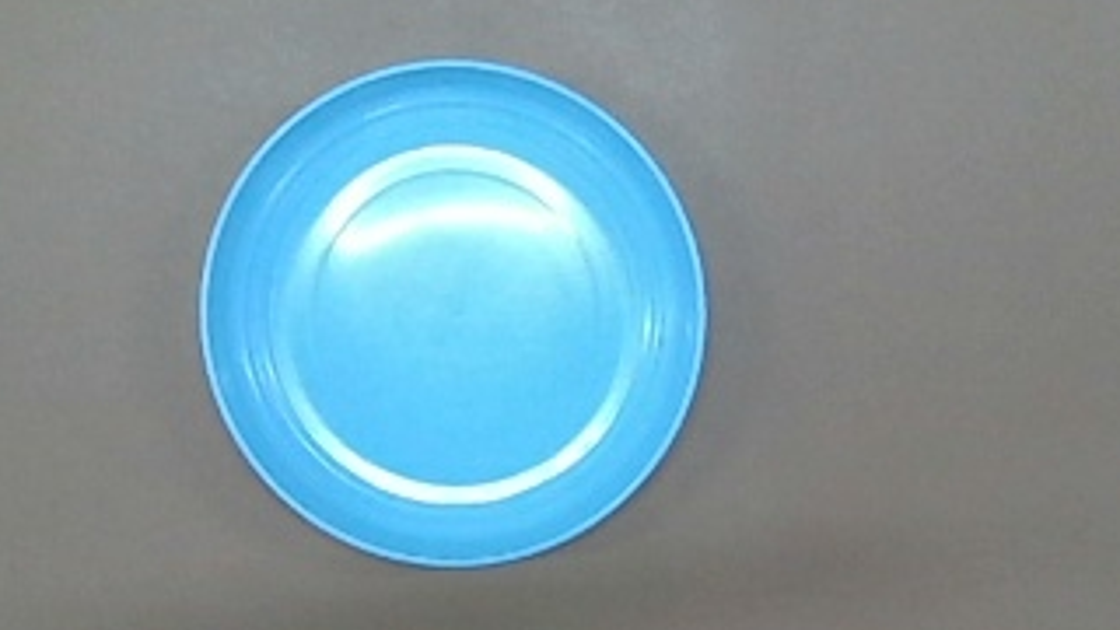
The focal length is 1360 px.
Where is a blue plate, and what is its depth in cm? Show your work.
Location: (456, 316)
Opposite edges: (273, 135), (632, 494)
Size in pixels = sqrt((632 - 273)^2 + (494 - 135)^2) = 508 px
Actual size ≈ 19.9 cm
Distance from the camera = focal length * actual size / size in pixels = 1360 * 19.9 / 508 = 53.3 cm
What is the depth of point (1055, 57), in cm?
54.5
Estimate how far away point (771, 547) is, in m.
0.569
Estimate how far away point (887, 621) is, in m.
0.574
